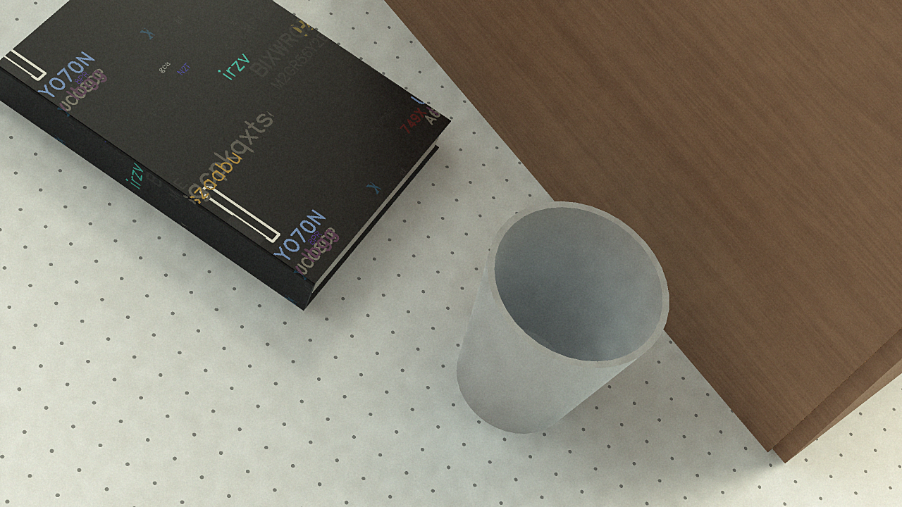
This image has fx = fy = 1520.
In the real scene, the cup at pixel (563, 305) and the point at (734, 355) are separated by 8.4 cm, point to point.
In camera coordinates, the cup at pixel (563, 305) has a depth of 69.2 cm.
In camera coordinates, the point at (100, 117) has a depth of 68.5 cm.
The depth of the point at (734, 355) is 70.4 cm.
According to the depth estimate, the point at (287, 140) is 70.6 cm from the camera.
